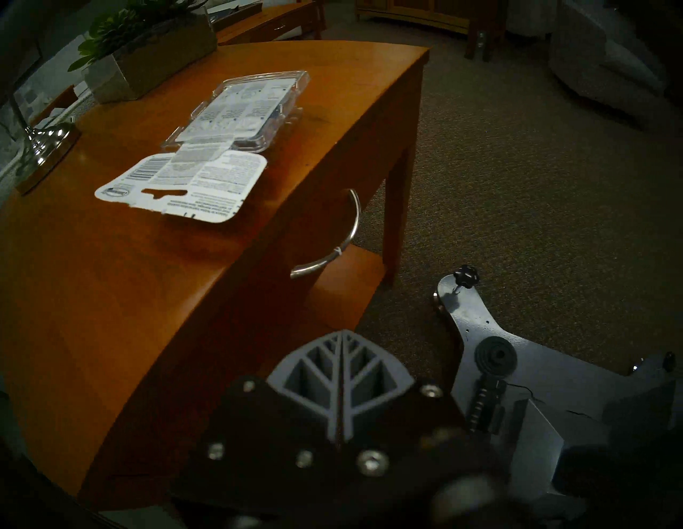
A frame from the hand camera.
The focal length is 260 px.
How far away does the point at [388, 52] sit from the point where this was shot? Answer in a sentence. From the viewpoint of this photo, the point at [388, 52] is 11.5 inches away.
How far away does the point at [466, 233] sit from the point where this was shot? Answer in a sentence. From the viewpoint of this photo, the point at [466, 233] is 34.1 inches away.
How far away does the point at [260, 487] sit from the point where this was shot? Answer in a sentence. From the viewpoint of this photo, the point at [260, 487] is 1.9 inches away.
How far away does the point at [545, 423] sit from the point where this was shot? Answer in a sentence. From the viewpoint of this photo, the point at [545, 423] is 16.2 inches away.
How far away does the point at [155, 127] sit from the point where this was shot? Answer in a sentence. From the viewpoint of this photo, the point at [155, 127] is 10.2 inches away.
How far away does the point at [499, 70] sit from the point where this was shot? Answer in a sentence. From the viewpoint of this photo, the point at [499, 70] is 59.9 inches away.
